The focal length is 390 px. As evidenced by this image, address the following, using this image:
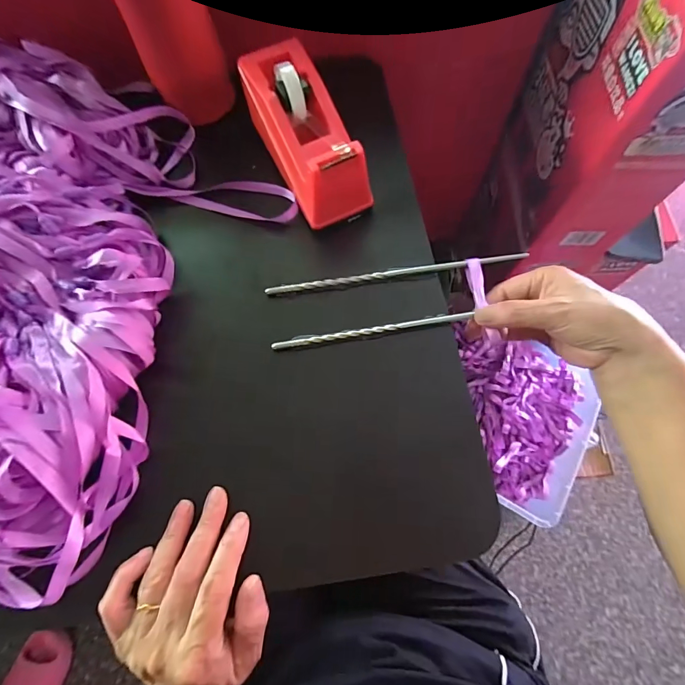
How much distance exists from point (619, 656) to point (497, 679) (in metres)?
0.81

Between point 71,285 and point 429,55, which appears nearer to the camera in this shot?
point 71,285

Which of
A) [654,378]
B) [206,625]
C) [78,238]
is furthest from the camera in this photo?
[78,238]

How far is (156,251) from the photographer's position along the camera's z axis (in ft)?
1.11

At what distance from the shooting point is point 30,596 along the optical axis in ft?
0.81

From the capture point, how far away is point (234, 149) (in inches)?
19.03

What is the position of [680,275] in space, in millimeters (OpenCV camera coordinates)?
(1039, -207, 1188)

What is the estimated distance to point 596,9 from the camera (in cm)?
37.2

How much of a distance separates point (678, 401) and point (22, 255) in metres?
0.49

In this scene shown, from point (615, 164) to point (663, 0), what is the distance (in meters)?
0.12

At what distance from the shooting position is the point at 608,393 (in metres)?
0.30

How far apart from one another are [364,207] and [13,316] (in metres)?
0.29

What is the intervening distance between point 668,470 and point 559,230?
11.84 inches

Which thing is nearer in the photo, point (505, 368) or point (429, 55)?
point (429, 55)

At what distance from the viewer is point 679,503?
27.7cm

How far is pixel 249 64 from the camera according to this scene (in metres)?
0.33

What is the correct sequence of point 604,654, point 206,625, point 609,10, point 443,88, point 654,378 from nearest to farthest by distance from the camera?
point 206,625, point 654,378, point 609,10, point 443,88, point 604,654

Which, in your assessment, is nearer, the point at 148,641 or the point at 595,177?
the point at 148,641

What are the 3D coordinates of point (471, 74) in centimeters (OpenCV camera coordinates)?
(16.0, -33.2, 47.9)

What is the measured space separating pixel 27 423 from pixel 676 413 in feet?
1.44

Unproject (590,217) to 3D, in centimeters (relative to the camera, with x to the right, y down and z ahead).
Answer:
(28.9, -14.5, 45.0)

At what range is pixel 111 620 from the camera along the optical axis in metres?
0.24

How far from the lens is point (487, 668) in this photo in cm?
35.7
